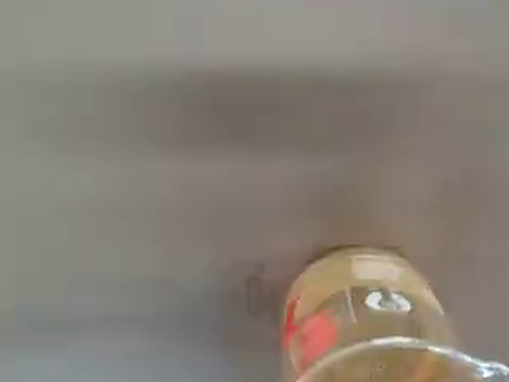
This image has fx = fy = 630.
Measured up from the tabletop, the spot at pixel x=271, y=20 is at 0 centimeters.
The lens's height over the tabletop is 26 centimeters.
